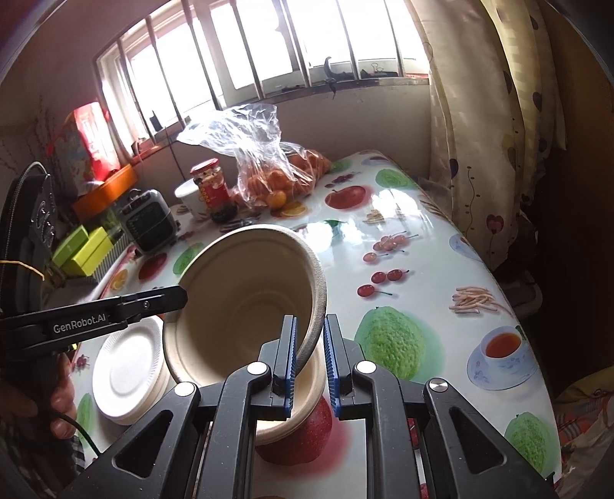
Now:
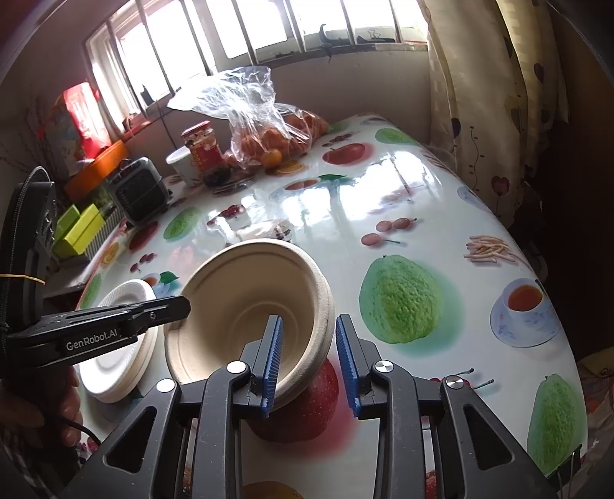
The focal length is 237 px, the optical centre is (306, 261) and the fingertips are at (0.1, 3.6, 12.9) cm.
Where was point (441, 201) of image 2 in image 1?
[432, 252]
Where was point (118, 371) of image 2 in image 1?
[134, 396]
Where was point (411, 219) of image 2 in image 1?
[404, 271]
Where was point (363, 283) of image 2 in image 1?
[356, 333]
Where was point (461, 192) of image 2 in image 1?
[453, 241]
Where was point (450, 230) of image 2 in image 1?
[438, 281]
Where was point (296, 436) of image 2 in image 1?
[295, 460]
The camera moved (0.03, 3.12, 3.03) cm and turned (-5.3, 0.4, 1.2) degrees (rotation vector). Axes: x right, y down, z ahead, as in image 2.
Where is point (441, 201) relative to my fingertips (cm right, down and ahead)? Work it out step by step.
Same point in image 1: (432, 252)
Lens distortion: too large to triangulate
Estimated depth ~ 24.7 cm
Right of the camera ~ 16.3 cm
Down from the camera ~ -7.2 cm
Offset = (right, down, depth) - fingertips = (16.3, -7.2, 24.7) - (0.1, 3.6, 12.9) = (16.2, -10.8, 11.8) cm
Between the fingers? no
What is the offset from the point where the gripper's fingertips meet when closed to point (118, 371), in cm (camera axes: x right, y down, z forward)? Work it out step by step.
Same point in image 1: (134, 396)
Lens distortion: too large to triangulate
Estimated depth ~ 18.6 cm
Right of the camera ~ -21.9 cm
Down from the camera ~ 12.9 cm
Offset = (right, down, depth) - fingertips = (-21.9, 12.9, 18.6) - (0.1, 3.6, 12.9) = (-22.0, 9.3, 5.7) cm
Between the fingers? no
